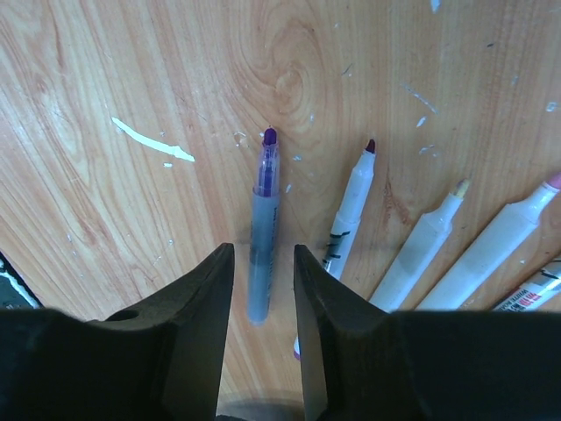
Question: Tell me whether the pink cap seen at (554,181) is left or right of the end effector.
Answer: right

